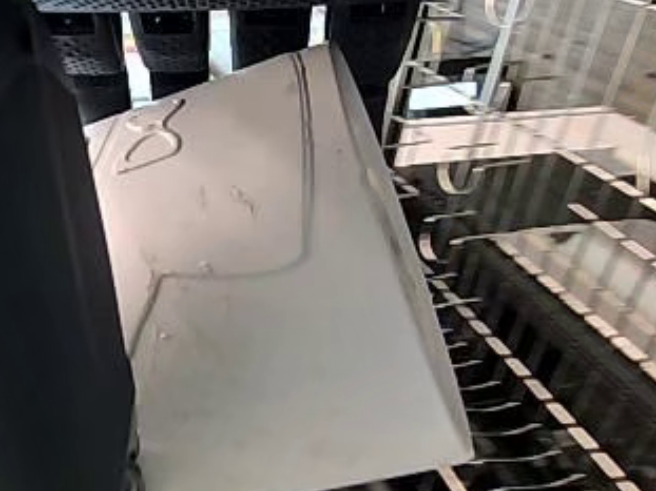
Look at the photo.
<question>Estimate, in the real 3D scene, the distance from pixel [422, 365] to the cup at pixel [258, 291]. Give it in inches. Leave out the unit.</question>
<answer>0.9</answer>
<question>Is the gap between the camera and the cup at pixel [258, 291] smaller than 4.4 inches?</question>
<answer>Yes</answer>
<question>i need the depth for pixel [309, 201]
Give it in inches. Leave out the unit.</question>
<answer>3.5</answer>
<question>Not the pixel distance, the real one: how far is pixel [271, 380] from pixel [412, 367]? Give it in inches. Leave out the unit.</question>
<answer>0.7</answer>
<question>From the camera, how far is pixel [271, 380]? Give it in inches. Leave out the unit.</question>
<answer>3.3</answer>
